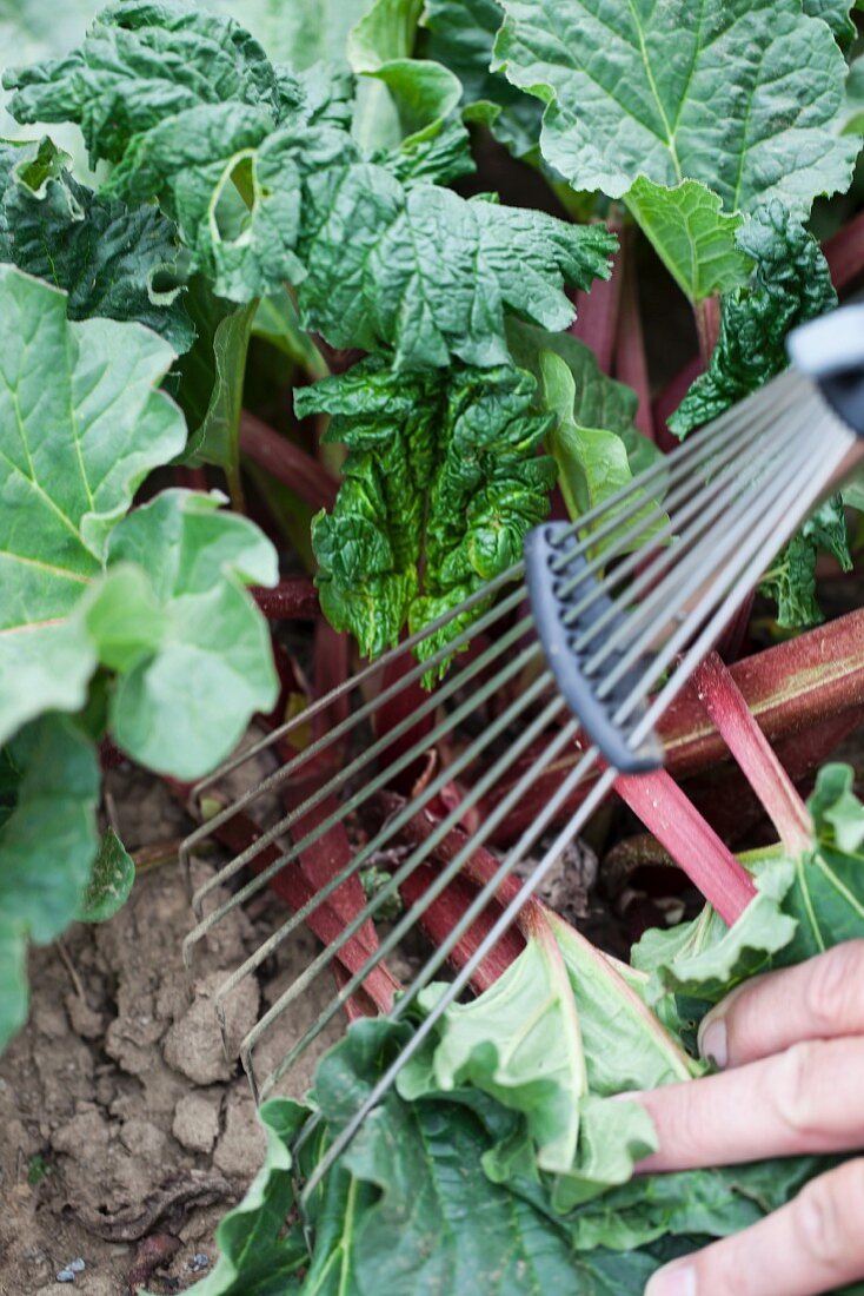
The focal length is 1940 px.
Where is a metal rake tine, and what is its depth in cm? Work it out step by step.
Pixel: (516, 905)
Opposite edges: (304, 1201), (796, 469)
Size in pixels = √((796 - 304)² + (1201 - 469)²) = 882 px
Real size ≈ 32.9 cm
Depth = focal length × real size / size in pixels = 1940 × 32.9 / 882 = 72.4 cm
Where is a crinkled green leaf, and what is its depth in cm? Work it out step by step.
Pixel: (438, 269)
Opposite edges: (306, 258), (606, 276)
Size in pixels = √((606 - 306)² + (276 - 258)²) = 301 px
Real size ≈ 12.4 cm
Depth = focal length × real size / size in pixels = 1940 × 12.4 / 301 = 79.9 cm
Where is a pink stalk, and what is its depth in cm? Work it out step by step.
Pixel: (752, 754)
Opposite edges: (704, 661), (808, 847)
Size in pixels = √((808 - 704)² + (847 - 661)²) = 213 px
Real size ≈ 9.4 cm
Depth = focal length × real size / size in pixels = 1940 × 9.4 / 213 = 85.6 cm
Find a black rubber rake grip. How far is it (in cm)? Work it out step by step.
Pixel: (575, 662)
Opposite edges: (538, 528), (633, 772)
Size in pixels = √((633 - 538)² + (772 - 528)²) = 262 px
Real size ≈ 9.5 cm
Depth = focal length × real size / size in pixels = 1940 × 9.5 / 262 = 70.3 cm
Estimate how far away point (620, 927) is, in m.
0.99
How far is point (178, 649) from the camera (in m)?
0.68
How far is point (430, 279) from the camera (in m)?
0.79
